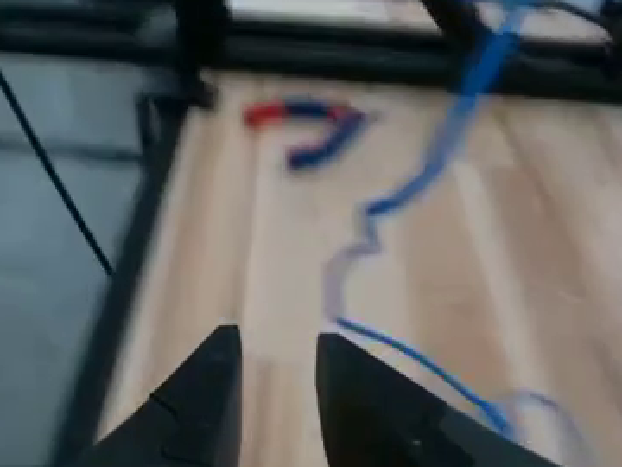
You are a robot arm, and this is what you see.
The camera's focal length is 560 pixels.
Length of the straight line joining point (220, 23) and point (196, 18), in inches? ~0.8in
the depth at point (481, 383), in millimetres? ~271mm
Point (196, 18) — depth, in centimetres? ~41.7cm
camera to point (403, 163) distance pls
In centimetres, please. ~39.0cm
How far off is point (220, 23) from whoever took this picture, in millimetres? ~429mm
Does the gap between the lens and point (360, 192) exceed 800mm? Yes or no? No
